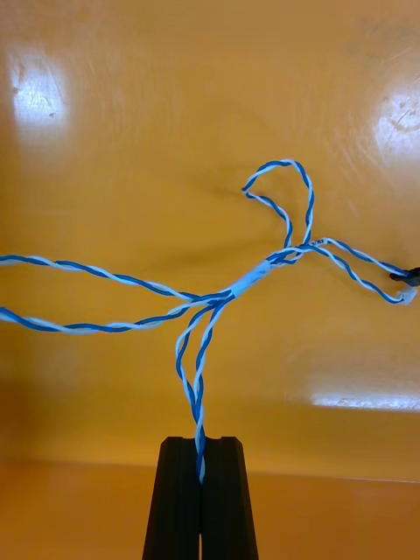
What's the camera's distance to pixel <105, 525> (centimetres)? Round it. 16
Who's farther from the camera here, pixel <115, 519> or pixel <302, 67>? pixel <115, 519>
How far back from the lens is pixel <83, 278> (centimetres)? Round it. 15
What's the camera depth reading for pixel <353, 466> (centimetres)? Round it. 18
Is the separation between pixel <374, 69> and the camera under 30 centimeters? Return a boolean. true
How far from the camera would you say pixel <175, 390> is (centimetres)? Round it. 17
